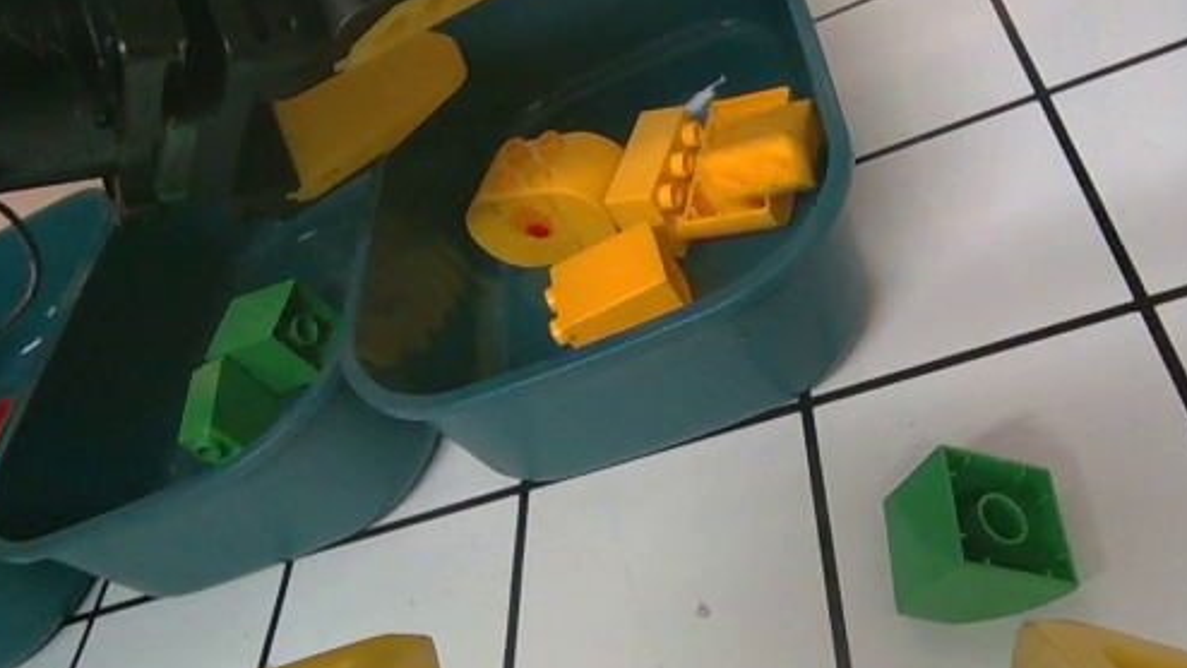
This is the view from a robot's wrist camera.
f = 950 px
**Question:** For the green brick at (x=229, y=407), the stationary target, which direction must the green lego at (x=976, y=532) be moved horizontally in the image?
**Answer:** Left

**Question:** Relative to the green brick at (x=229, y=407), is the green lego at (x=976, y=532) farther from or closer to the camera?
**Answer:** Closer

**Question:** Does the green lego at (x=976, y=532) have a width larger than 2 cm? Answer yes or no.
**Answer:** Yes

**Question:** which way does the green lego at (x=976, y=532) move in the image to get to the green brick at (x=229, y=407), up or down?
**Answer:** Up

